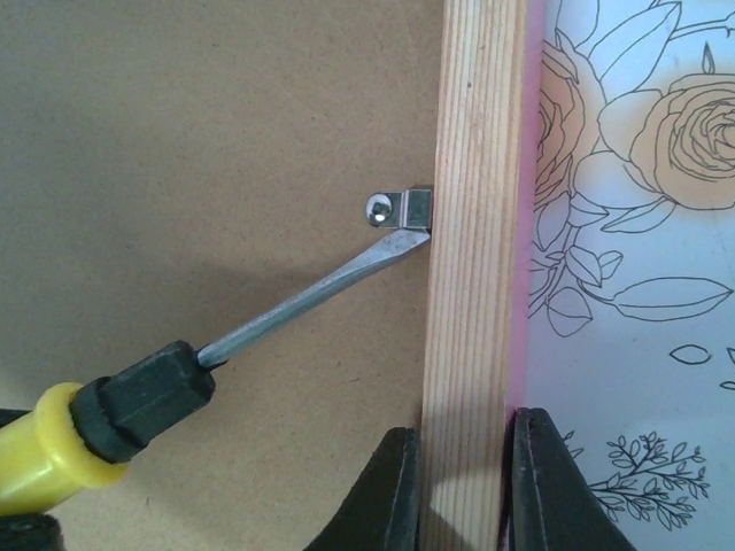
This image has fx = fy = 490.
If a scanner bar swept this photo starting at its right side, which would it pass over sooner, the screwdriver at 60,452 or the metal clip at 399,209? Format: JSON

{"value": "the metal clip"}

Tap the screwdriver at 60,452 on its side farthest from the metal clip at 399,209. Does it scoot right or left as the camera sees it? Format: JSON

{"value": "right"}

